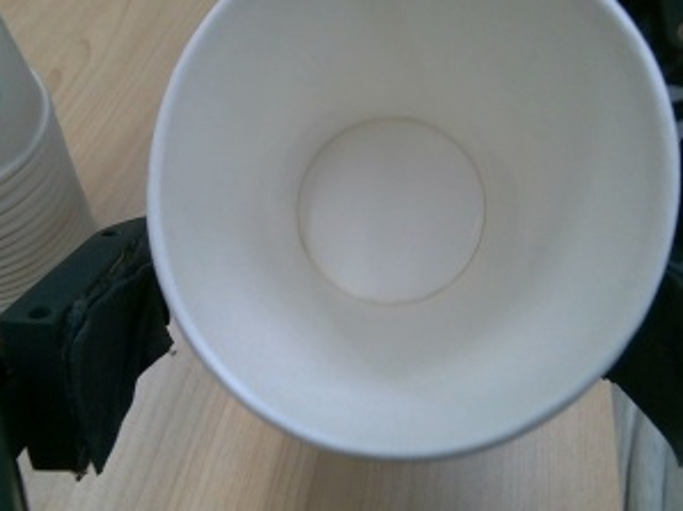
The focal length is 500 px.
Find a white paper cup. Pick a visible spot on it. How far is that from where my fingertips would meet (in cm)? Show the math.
Where the fingertips would meet: at (358, 269), depth ≈ 11.4 cm
White paper cup: at (411, 195), depth ≈ 10.6 cm
Ahead = object depth − fingertip depth = 10.6 − 11.4 = -0.8 cm
Right of the fingertips ≈ 1.1 cm
Down from the fingertips ≈ -1.6 cm
Straight-line distance = √(ahead² + right² + down²) = √((-0.8)² + 1.1² + (-1.6)²) = 2.1 cm
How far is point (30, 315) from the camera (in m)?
0.065
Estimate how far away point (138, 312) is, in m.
0.081
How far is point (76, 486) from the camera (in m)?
0.192
